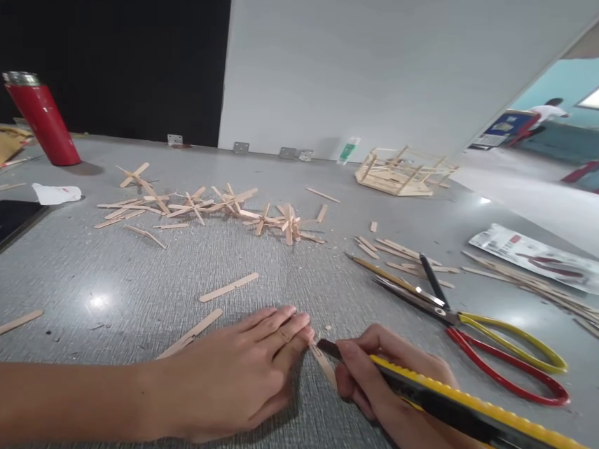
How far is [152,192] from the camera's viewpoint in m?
0.355

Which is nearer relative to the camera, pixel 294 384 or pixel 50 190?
pixel 294 384

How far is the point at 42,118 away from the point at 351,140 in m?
0.776

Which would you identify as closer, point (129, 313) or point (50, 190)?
point (129, 313)

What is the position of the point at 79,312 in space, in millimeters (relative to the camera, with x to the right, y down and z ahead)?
(-231, 128, 184)

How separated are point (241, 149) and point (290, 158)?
0.166m

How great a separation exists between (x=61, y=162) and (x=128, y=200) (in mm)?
249

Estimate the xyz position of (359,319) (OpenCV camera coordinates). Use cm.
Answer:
(6.9, 15.2, 30.5)

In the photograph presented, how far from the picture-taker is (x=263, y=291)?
0.952 feet

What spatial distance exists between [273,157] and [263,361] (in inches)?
29.04

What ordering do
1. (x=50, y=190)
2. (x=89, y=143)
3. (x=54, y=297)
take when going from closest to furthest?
(x=54, y=297) → (x=50, y=190) → (x=89, y=143)

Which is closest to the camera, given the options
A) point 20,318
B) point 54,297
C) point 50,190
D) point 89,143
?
point 20,318

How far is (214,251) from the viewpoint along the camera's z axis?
32.4cm

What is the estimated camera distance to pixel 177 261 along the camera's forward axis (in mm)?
285

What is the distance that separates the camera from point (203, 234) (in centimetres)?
34.9

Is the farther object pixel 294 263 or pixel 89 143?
pixel 89 143

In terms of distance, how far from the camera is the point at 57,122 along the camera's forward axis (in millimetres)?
347

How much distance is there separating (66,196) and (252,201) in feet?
1.162

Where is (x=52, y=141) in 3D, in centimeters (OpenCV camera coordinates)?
(-50.4, -23.7, 35.5)

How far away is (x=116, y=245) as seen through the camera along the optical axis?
0.271m

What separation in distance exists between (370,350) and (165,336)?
193 mm

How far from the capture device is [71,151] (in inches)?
15.62

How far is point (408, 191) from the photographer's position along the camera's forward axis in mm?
710
